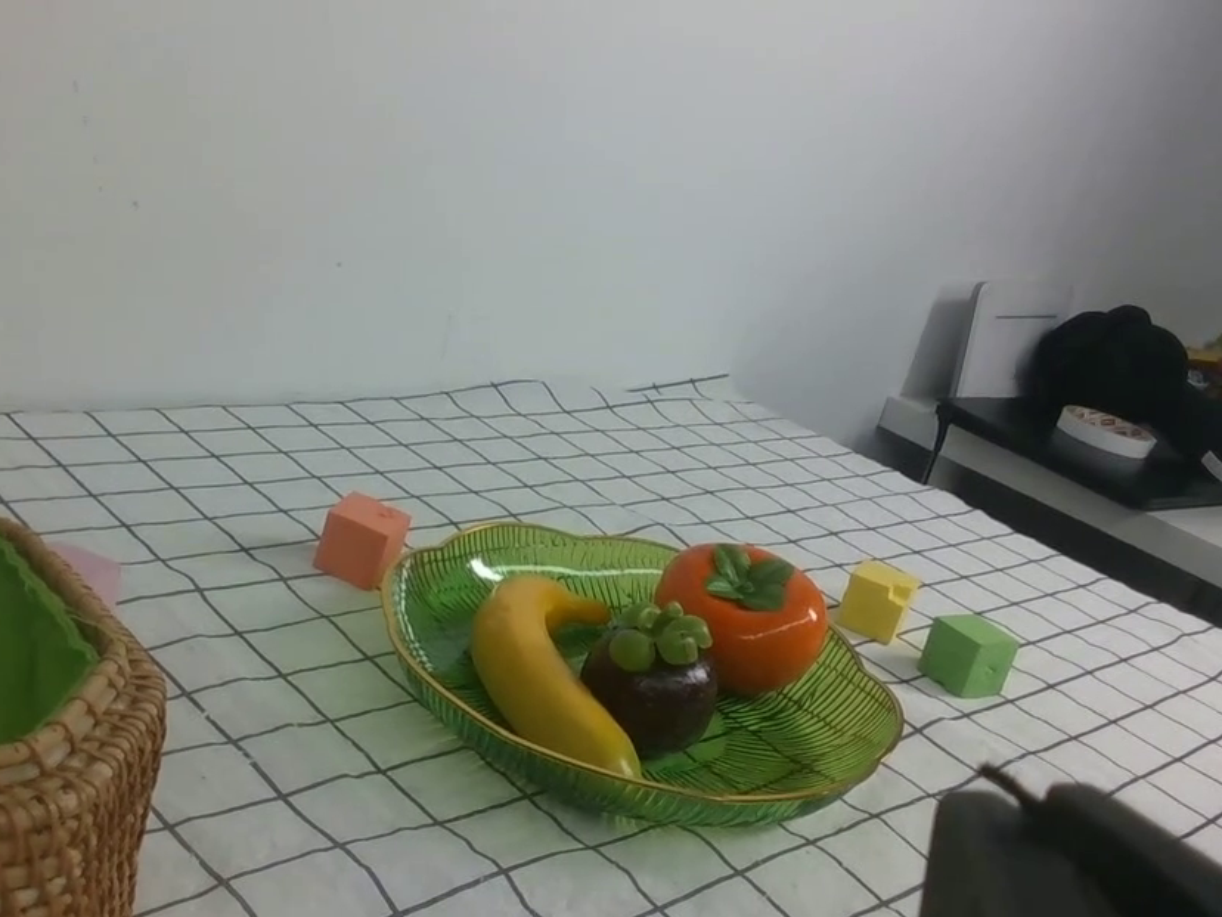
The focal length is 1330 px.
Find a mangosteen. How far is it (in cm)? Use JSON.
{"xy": [648, 674], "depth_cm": 58.4}
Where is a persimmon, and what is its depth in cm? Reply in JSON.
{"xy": [740, 588], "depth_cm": 65.8}
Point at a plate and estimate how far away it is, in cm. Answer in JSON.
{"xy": [793, 743], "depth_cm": 64.8}
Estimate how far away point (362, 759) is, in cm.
56.6
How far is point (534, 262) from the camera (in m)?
1.02
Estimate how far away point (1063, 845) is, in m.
0.10
